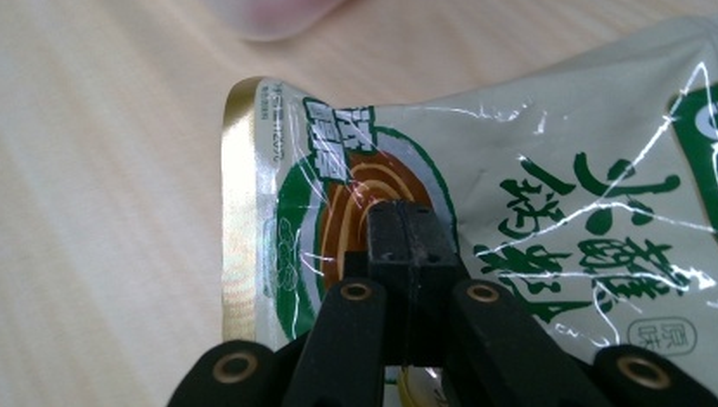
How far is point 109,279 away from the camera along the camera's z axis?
116 millimetres

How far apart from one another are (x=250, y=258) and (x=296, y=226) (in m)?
0.015

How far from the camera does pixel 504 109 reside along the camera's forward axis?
0.345ft

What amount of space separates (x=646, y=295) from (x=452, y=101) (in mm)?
69

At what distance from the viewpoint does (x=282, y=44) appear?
141 mm

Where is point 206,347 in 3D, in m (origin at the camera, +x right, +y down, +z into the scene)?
(-0.044, 0.042, 0.109)

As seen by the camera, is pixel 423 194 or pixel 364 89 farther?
pixel 364 89

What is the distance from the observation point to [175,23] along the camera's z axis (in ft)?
0.484

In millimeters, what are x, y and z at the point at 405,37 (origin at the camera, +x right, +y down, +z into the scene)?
(17, -62, 139)

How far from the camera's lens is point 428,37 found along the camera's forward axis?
0.138m

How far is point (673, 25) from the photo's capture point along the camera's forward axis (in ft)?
0.429

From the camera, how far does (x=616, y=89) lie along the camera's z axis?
0.103 m

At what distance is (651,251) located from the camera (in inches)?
3.57

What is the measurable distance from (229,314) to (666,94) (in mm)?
132

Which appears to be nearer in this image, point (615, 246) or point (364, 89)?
point (615, 246)

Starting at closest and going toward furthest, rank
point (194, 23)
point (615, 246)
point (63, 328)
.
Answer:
point (615, 246), point (63, 328), point (194, 23)

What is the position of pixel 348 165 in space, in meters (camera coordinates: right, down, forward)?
(-0.003, -0.010, 0.102)

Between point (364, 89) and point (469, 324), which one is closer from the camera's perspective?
point (469, 324)

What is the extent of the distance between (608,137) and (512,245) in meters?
0.039

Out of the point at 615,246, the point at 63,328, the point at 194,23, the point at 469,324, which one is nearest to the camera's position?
the point at 469,324

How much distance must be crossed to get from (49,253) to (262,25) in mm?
106

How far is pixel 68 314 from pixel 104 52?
9.8cm

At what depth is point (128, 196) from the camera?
12.5 centimetres
